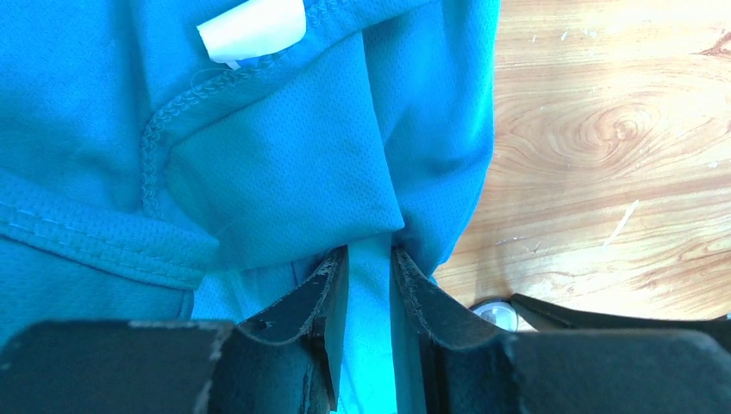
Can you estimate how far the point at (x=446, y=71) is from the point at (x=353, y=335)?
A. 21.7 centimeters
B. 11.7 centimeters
B
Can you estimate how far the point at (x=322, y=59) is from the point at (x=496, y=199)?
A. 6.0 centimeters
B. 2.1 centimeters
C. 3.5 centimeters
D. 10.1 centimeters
D
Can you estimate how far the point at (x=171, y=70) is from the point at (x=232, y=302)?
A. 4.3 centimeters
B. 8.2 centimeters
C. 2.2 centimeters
B
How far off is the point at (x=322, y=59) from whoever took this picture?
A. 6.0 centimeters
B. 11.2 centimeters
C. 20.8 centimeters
B
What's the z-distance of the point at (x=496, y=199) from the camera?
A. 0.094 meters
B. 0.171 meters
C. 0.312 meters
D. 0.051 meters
B
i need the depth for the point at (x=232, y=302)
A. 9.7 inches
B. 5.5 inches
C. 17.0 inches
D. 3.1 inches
B
